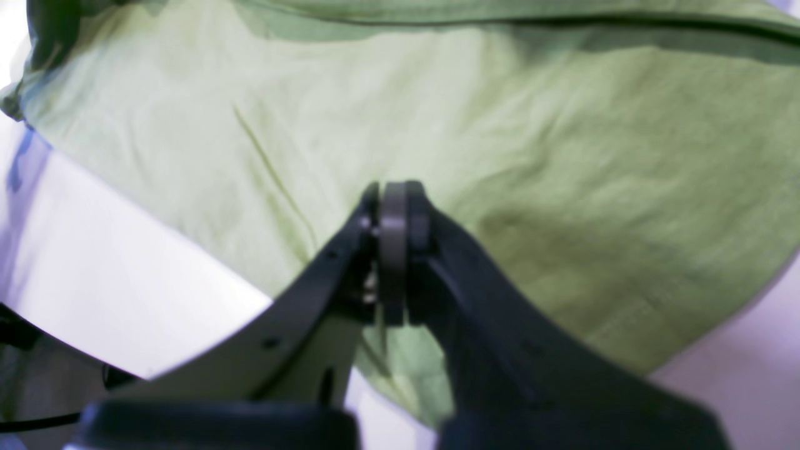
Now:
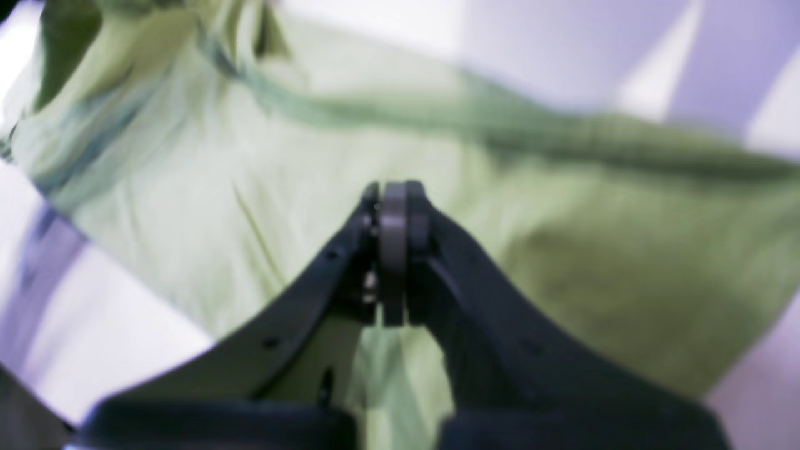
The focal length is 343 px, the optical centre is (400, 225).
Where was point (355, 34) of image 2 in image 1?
out of view
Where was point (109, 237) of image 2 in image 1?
[112, 170]
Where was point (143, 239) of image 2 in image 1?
[146, 172]
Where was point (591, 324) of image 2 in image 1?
[635, 225]
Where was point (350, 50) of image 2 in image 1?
out of view
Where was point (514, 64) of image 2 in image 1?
out of view
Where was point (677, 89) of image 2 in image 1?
out of view
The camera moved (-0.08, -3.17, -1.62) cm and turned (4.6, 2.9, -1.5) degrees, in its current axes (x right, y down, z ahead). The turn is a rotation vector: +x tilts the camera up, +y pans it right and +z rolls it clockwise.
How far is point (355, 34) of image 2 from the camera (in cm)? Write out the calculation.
In image 1: out of view, so can't triangulate
Depth ≈ 22.1 cm
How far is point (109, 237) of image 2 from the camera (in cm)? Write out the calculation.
In image 1: (112, 170)
Lens distortion: small
With the camera's turn undone = (112, 170) rotated by (-4.6, -2.9, 1.5) degrees = (86, 188)
Shift in y = 188 - 237 = -49 px
Pixels from centre = 188 - 225 = -37 px
Depth = (focal length * move down - pixels from centre * move ahead) / shift = (343 * (-3.17) - (-37) * (-1.62)) / (-49) = (-1087.31 - 59.94) / (-49) = -1147.25 / (-49) = 23.4 cm
